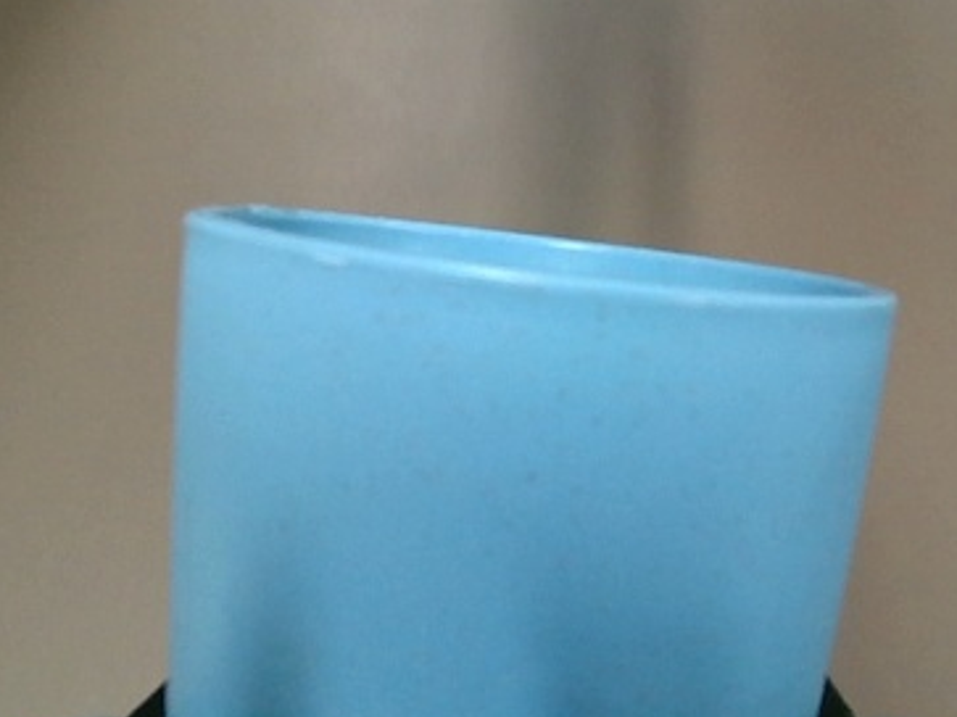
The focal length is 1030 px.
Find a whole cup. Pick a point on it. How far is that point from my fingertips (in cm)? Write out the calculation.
Where the fingertips would meet: at (513, 642), depth ≈ 16.4 cm
Whole cup: at (520, 494), depth ≈ 8.6 cm
Forward = object depth − fingertip depth = 8.6 − 16.4 = -7.8 cm
Right of the fingertips ≈ 0.6 cm
Down from the fingertips ≈ -4.2 cm
Distance = √(forward² + right² + down²) = √((-7.8)² + 0.6² + (-4.2)²) = 8.9 cm
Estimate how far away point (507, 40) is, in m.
0.672
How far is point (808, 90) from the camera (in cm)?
68.6
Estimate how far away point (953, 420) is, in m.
0.567
